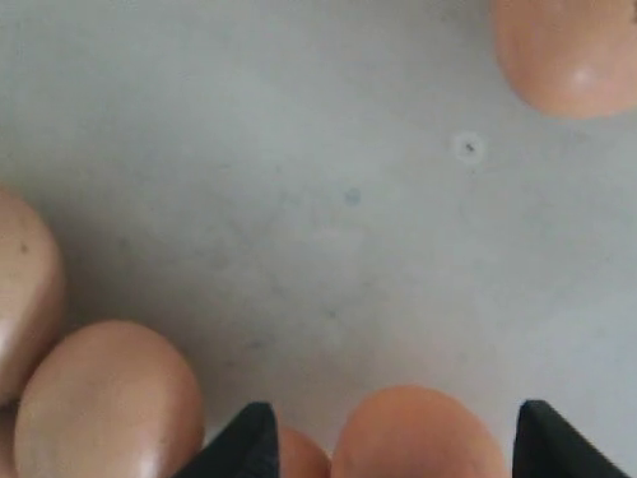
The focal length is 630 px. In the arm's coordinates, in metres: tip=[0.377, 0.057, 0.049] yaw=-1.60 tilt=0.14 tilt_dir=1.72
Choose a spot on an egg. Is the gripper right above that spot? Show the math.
Egg: pixel (110, 414)
Where the gripper would land: (413, 376)
Gap right in the image ≈ -0.067 m
Gap up in the image ≈ -0.009 m
Image right, in the arm's axes = (cos(yaw), sin(yaw)) = (cos(-1.60), sin(-1.60)) = (-0.029, -1.000)
Image up, in the arm's axes = (-sin(yaw), cos(yaw)) = (1.000, -0.029)
Move = gap right * image right + gap up * image up = -0.067 * (-0.029, -1.000) + (-0.009) * (1.000, -0.029) = (-0.007, 0.067) m
New position = tip + move = (0.377, 0.057) + (-0.007, 0.067) = (0.370, 0.124) m
Length of the move = sqrt((-0.007)^2 + 0.067^2) = 0.067 m
Lined up (within 0.02 m)? 0.067 >= 0.02, so no
